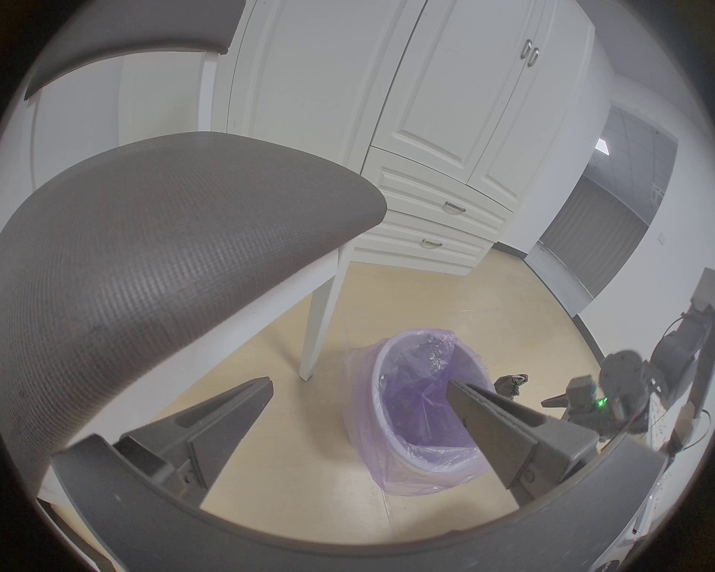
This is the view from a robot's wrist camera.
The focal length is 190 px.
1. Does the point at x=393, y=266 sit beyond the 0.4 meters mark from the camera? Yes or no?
Yes
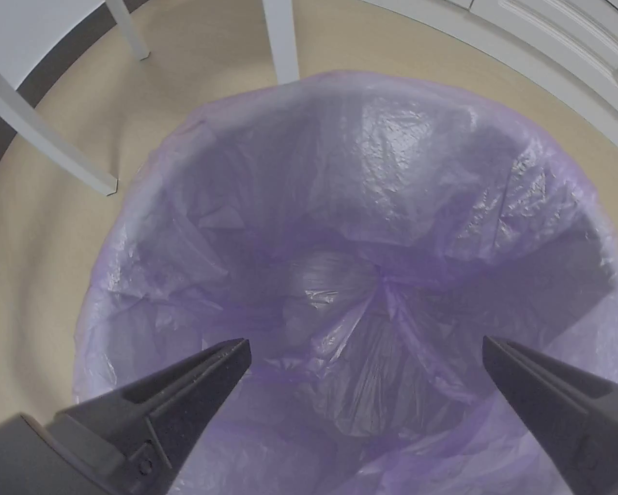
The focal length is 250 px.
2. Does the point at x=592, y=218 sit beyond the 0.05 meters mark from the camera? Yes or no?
Yes
